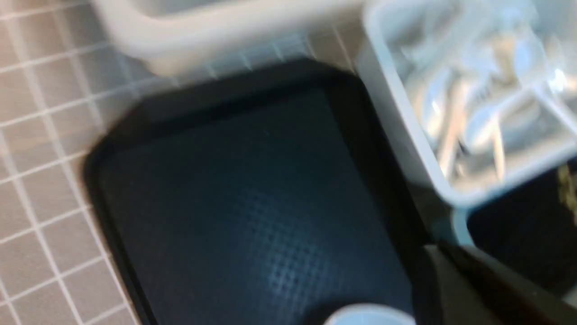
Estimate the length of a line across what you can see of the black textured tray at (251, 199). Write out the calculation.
Real size ≈ 31.6 cm
Opposite edges: (111, 247), (400, 175)
Size in pixels = √((400 - 111)² + (247 - 175)²) = 298 px
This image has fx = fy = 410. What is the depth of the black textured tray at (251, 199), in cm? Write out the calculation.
Depth = focal length · real size / size in pixels = 410 · 31.6 / 298 = 43.5 cm
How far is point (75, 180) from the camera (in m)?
0.381
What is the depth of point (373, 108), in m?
0.467
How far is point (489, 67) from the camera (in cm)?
42.3
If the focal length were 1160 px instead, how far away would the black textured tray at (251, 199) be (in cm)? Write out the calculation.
Depth = focal length · real size / size in pixels = 1160 · 31.6 / 298 = 123.0 cm
